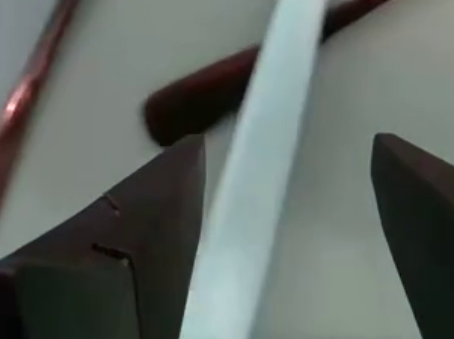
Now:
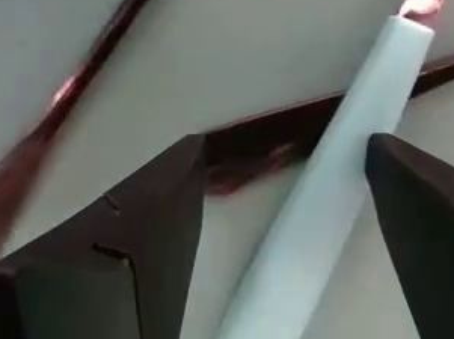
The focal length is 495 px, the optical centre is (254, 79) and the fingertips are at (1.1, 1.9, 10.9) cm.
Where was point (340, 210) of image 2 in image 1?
[274, 157]
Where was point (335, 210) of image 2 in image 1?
[269, 158]
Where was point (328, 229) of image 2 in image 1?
[266, 182]
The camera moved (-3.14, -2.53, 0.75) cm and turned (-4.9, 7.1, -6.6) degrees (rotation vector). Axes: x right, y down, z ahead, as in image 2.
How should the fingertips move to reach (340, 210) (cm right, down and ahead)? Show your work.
Same point in image 1: (274, 157)
Lens distortion: small
Without the rotation = (274, 157) rotated by (4.9, -7.1, 6.6) degrees = (206, 113)
Disparity in x = 206 - 340 = -134 px
Pixels from centre = 206 - 254 = -48 px
Depth = (focal length · move right - pixels from centre · move ahead) / disparity = (495 · (-3.14) - (-48) · 0.75) / (-134) = (-1554.3 - (-36)) / (-134) = -1518.3 / (-134) = 11.3 cm
Right of the camera = (x - centre x) · depth / focal length = (340 - 254) · 11.3 / 495 = 2.0 cm
Down from the camera = (y - centre y) · depth / focal length = (210 - 79) · 11.3 / 495 = 3.0 cm
From the fingertips = (right, down, depth) - fingertips = (2.0, 3.0, 11.3) - (1.1, 1.9, 10.9) = (0.9, 1.1, 0.4) cm
Between the fingers? maybe
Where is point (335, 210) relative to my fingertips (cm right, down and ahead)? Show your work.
Same point in image 1: (269, 158)
Lens distortion: small
Without the rotation = (269, 158) rotated by (4.9, -7.1, 6.6) degrees = (201, 113)
Disparity in x = 201 - 335 = -134 px
Pixels from centre = 201 - 254 = -53 px
Depth = (focal length · move right - pixels from centre · move ahead) / disparity = (495 · (-3.14) - (-53) · 0.75) / (-134) = (-1554.3 - (-39.75)) / (-134) = -1514.55 / (-134) = 11.3 cm
Right of the camera = (x - centre x) · depth / focal length = (335 - 254) · 11.3 / 495 = 1.8 cm
Down from the camera = (y - centre y) · depth / focal length = (210 - 79) · 11.3 / 495 = 3.0 cm
From the fingertips = (right, down, depth) - fingertips = (1.8, 3.0, 11.3) - (1.1, 1.9, 10.9) = (0.7, 1.1, 0.4) cm
Between the fingers? maybe
